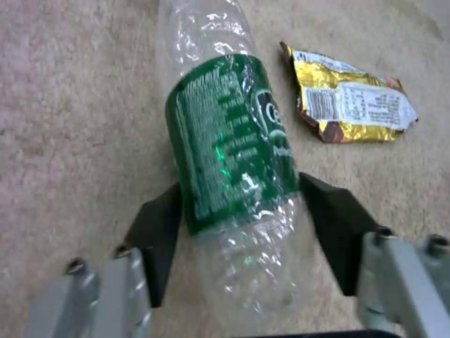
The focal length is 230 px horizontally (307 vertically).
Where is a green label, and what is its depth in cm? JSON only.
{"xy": [233, 153], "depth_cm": 9.5}
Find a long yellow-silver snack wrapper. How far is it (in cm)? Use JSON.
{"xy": [350, 104], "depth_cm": 22.6}
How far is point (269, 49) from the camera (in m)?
0.211
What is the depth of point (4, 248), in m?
0.099
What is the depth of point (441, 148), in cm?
30.9
